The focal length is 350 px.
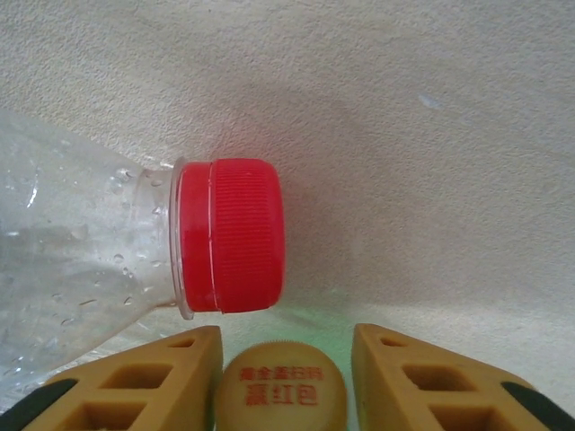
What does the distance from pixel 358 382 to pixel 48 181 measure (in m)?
0.093

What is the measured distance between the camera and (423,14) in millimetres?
69

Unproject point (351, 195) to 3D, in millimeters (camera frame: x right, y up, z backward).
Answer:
(16, 4, -88)

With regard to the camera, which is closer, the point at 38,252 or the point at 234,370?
the point at 234,370

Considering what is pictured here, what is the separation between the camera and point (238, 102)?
79 mm

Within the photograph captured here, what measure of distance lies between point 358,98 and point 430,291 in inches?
2.27

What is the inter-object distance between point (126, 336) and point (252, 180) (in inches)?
3.05

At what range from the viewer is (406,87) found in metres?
0.075

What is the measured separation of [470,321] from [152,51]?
0.360 feet

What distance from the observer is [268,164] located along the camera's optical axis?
7.4 cm

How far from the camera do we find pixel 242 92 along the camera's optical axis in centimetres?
7.8

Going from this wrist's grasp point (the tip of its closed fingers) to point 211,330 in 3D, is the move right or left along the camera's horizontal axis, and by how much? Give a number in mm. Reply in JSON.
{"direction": "left", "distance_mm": 19}

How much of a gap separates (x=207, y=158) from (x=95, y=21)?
0.119ft

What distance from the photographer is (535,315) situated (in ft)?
0.328

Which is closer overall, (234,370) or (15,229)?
(234,370)

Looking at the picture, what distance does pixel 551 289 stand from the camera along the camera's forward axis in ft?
0.313

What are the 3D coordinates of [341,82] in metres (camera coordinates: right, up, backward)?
(0.012, 0.028, -0.076)

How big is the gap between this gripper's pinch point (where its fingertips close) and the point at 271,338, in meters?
0.020

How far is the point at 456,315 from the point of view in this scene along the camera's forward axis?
0.335 feet

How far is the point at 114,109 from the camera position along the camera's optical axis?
0.082 meters

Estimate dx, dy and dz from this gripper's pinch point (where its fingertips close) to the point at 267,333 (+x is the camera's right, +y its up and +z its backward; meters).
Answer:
(-0.006, -0.004, -0.017)

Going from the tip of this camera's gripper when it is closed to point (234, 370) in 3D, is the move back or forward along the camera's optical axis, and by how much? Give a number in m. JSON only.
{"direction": "back", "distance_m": 0.019}

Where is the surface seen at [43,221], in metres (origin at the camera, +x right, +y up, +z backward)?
(-0.066, -0.002, -0.096)

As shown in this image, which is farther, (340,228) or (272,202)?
(340,228)

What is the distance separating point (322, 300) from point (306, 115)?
0.053 m
